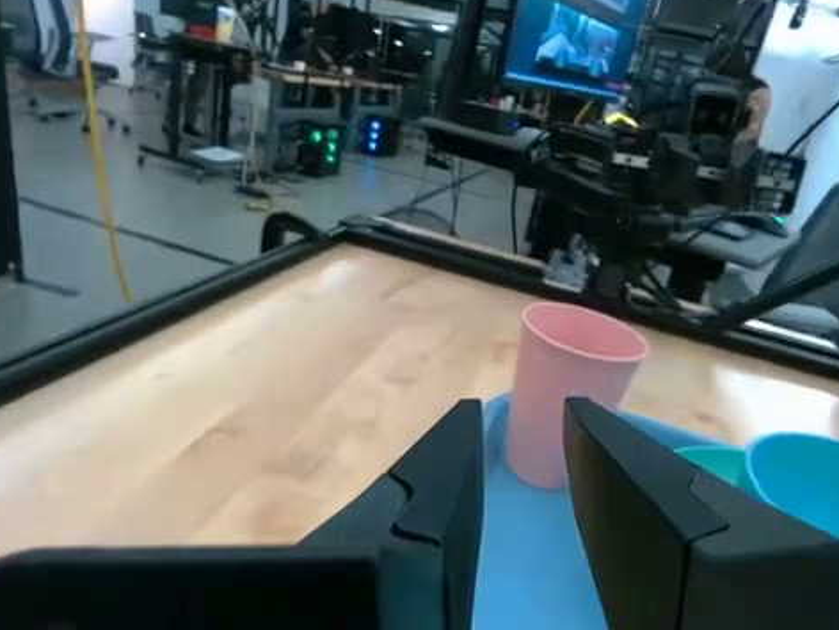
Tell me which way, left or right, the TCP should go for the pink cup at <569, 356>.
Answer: Right
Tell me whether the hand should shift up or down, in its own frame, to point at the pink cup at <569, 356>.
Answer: Down
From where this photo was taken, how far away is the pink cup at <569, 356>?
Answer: Approx. 13.8 inches
